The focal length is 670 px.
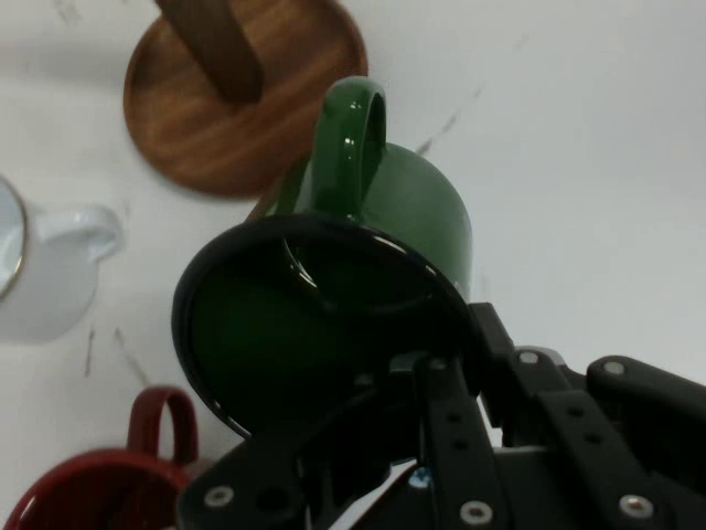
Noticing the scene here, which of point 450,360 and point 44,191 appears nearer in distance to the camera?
point 450,360

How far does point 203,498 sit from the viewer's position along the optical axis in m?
0.108

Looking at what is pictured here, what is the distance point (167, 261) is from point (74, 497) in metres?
0.140

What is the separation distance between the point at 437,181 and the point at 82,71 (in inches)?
12.02

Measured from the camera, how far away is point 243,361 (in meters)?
0.212

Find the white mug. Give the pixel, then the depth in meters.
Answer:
[43,272], 0.334 meters

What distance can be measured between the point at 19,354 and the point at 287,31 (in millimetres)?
244

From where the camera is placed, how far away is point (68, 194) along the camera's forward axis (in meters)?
0.402

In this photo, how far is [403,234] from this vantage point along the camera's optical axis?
0.171 m

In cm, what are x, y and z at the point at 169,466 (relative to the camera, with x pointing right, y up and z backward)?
(-7.5, -8.2, -27.3)

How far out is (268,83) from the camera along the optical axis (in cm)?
39.9

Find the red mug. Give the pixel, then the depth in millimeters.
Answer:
(105, 481), 305 millimeters

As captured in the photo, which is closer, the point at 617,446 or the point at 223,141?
the point at 617,446

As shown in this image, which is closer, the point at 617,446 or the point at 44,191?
the point at 617,446

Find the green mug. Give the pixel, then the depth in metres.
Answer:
(330,298), 0.226 metres

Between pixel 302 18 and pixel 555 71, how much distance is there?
153 millimetres

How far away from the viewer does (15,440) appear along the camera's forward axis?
0.366 m

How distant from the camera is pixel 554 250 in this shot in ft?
1.196

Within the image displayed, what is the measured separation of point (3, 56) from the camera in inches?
17.12

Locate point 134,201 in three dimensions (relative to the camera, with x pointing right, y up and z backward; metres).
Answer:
(-0.130, 0.037, -0.398)
